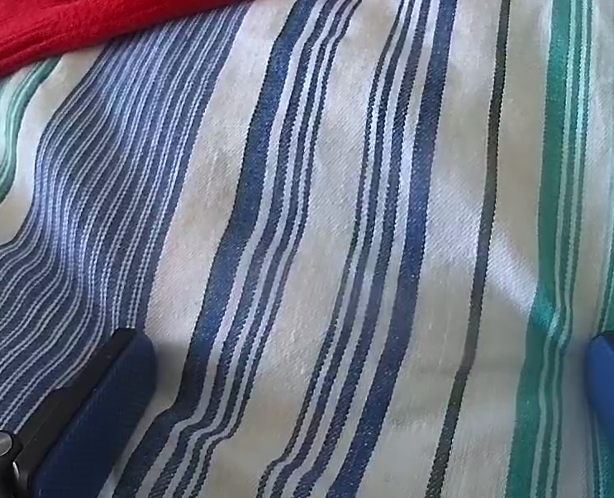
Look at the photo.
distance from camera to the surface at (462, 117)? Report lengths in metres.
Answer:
0.109 metres
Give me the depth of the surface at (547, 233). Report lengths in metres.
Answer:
0.098 metres
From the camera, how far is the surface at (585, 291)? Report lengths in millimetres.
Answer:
95 millimetres
